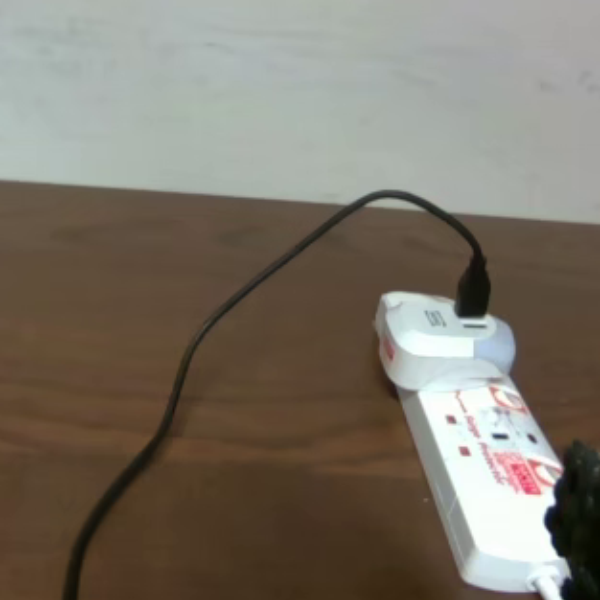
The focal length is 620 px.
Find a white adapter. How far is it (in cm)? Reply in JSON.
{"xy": [491, 464], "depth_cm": 28.9}
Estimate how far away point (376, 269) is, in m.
0.50
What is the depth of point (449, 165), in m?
0.60
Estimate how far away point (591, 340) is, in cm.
43.6
